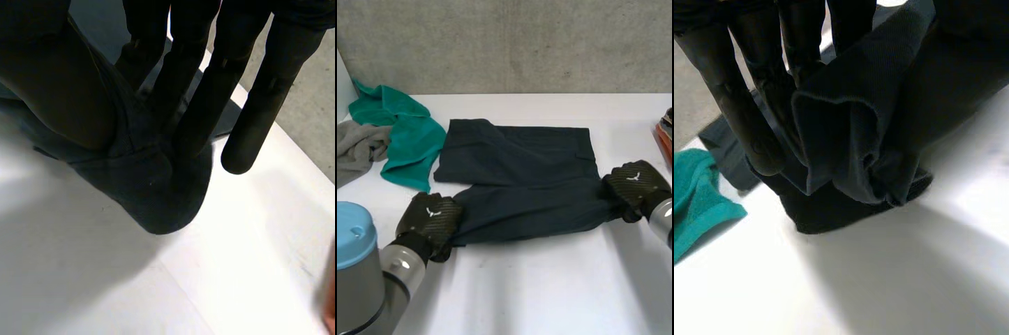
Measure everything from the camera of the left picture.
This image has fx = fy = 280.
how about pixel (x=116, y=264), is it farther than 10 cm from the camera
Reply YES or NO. YES
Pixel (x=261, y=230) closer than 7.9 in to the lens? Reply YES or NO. NO
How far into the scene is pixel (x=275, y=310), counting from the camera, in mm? The depth is 225 mm.
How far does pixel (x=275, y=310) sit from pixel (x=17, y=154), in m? I get 0.226 m.
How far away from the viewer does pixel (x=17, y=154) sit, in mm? 166 mm.
